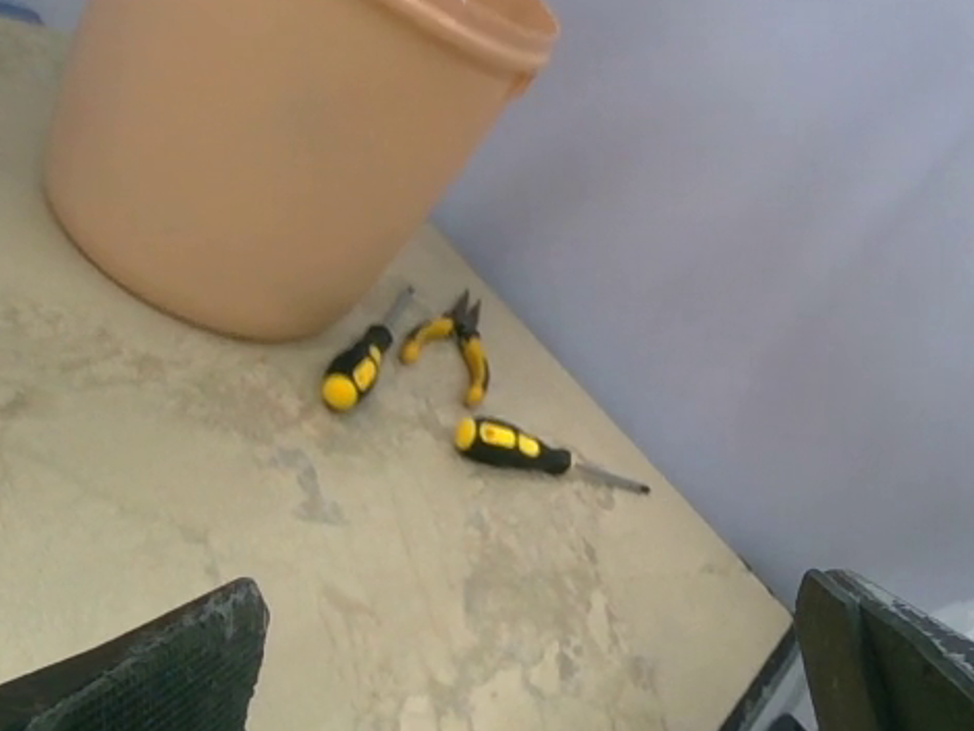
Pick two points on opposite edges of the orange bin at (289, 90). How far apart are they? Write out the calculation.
Actual size ≈ 23.9 cm
Edges: (50, 138), (482, 138)
Apparent size = 482 − 50 = 432 px
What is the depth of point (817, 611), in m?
0.14
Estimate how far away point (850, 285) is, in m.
0.74
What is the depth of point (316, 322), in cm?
58.1
